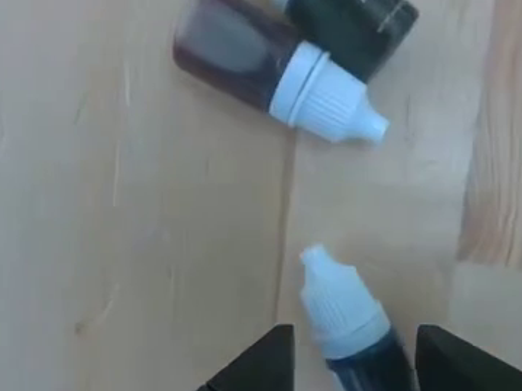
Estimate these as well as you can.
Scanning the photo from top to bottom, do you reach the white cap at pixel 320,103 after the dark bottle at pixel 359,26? Yes
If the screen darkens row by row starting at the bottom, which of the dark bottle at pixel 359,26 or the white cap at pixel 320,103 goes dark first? The white cap
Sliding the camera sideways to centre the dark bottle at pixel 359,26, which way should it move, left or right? Right
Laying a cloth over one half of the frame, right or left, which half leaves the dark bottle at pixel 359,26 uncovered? Left
